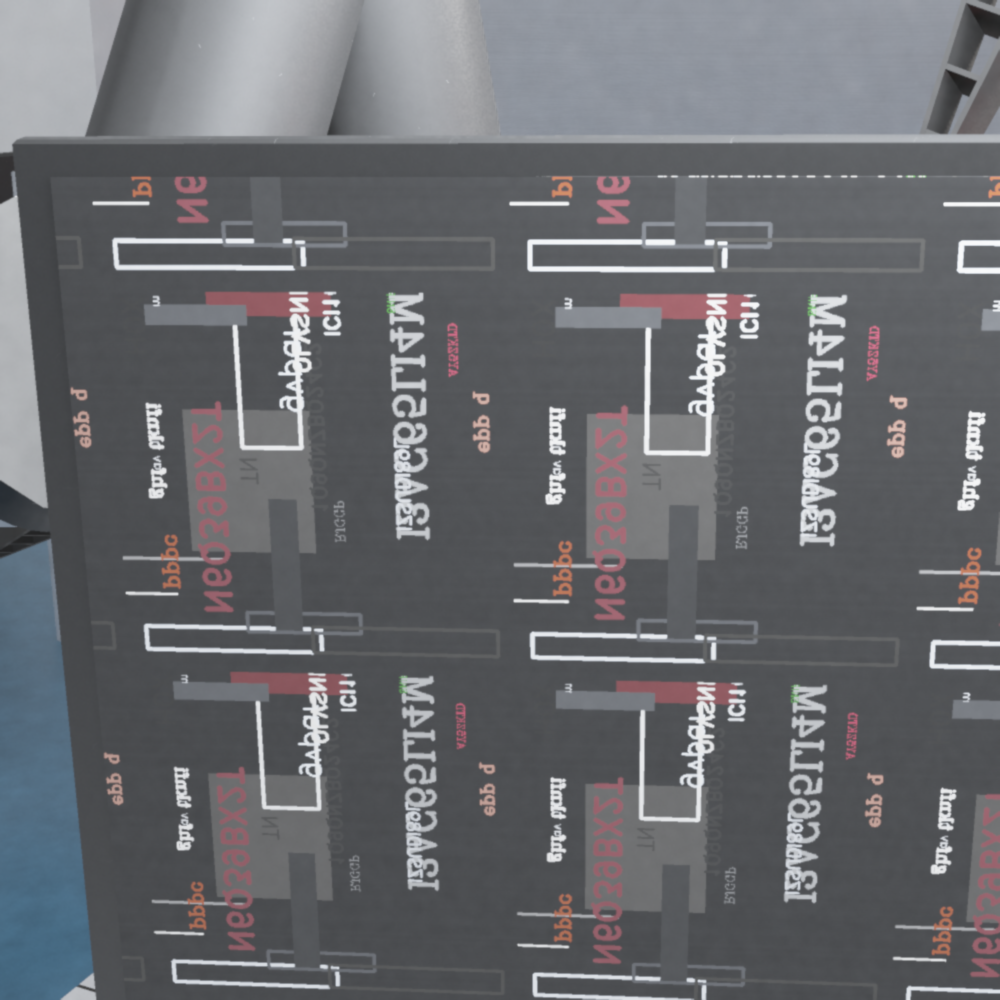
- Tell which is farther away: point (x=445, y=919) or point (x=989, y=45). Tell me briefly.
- Depth comparison of point (x=445, y=919) and point (x=989, y=45): the farther is point (x=989, y=45).
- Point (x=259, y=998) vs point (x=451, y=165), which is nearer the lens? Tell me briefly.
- The nearer to the camera, of point (x=259, y=998) and point (x=451, y=165), is point (x=451, y=165).
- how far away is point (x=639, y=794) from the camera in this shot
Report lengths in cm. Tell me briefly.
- The camera is separated from point (x=639, y=794) by 47.7 cm.
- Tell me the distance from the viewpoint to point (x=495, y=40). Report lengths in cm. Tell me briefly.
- The depth of point (x=495, y=40) is 394.8 cm.
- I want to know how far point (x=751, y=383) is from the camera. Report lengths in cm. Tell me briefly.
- From the viewpoint of this photo, point (x=751, y=383) is 43.8 cm away.
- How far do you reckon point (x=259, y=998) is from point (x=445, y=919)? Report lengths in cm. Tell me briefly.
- Point (x=259, y=998) and point (x=445, y=919) sit about 6.1 cm from each other.
